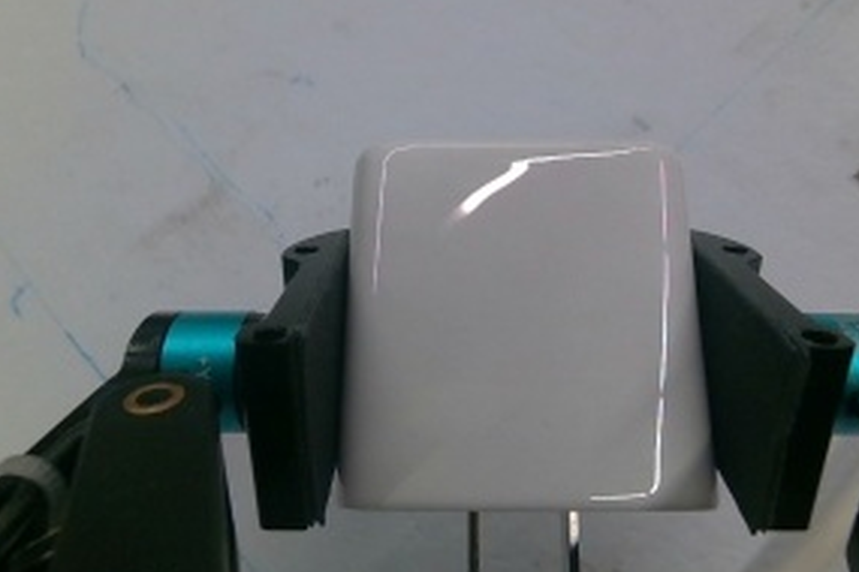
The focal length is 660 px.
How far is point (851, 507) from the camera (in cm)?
13.0
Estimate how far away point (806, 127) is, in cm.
17.2
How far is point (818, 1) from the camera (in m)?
0.187
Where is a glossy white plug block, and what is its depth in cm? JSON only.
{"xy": [528, 407], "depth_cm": 8.8}
